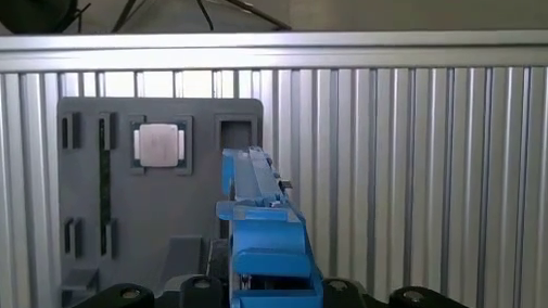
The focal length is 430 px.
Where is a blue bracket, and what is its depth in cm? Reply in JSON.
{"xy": [276, 281], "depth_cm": 11.3}
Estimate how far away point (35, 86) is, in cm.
43.2
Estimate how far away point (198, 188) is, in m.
0.433
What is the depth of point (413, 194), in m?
0.449
